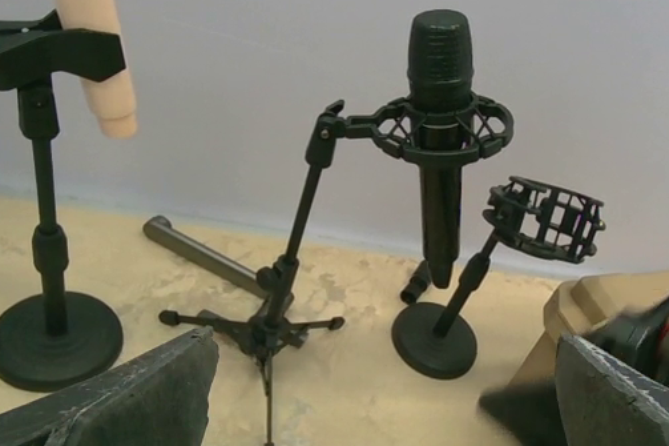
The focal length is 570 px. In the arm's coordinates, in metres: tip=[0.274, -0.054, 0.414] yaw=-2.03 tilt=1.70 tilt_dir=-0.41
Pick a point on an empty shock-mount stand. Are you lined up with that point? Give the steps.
Empty shock-mount stand: at (545, 217)
Spot straight below the gripper: below the picture
Error right in the picture ~ 0.174 m
Error up in the picture ~ 0.299 m
Picture right, in the arm's axes = (cos(yaw), sin(yaw)) = (cos(-2.03), sin(-2.03)) = (-0.443, -0.896)
Picture up, in the arm's axes = (-sin(yaw), cos(yaw)) = (0.896, -0.443)
Move = error right * picture right + error up * picture up = 0.174 * (-0.443, -0.896) + 0.299 * (0.896, -0.443) = (0.191, -0.288) m
Target = tip + move = (0.274, -0.054) + (0.191, -0.288) = (0.465, -0.342) m
Distance to move = sqrt(0.191**2 + (-0.288)**2) = 0.346 m
Lined up (within 0.02 m)? 0.346 >= 0.02, so no
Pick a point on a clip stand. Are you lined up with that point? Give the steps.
Clip stand: at (51, 192)
Spot straight below the gripper: below the picture
Error right in the picture ~ -0.207 m
Error up in the picture ~ 0.251 m
Picture right, in the arm's axes = (cos(yaw), sin(yaw)) = (cos(-2.03), sin(-2.03)) = (-0.443, -0.896)
Picture up, in the arm's axes = (-sin(yaw), cos(yaw)) = (0.896, -0.443)
Move = error right * picture right + error up * picture up = -0.207 * (-0.443, -0.896) + 0.251 * (0.896, -0.443) = (0.317, 0.074) m
Target = tip + move = (0.274, -0.054) + (0.317, 0.074) = (0.591, 0.020) m
Distance to move = sqrt(0.317**2 + 0.074**2) = 0.326 m
Lined up (within 0.02 m)? 0.326 >= 0.02, so no
